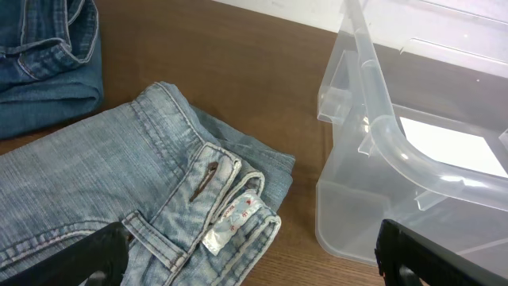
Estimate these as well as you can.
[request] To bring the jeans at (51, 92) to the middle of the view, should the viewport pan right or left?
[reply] left
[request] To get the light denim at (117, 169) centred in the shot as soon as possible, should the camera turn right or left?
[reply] left
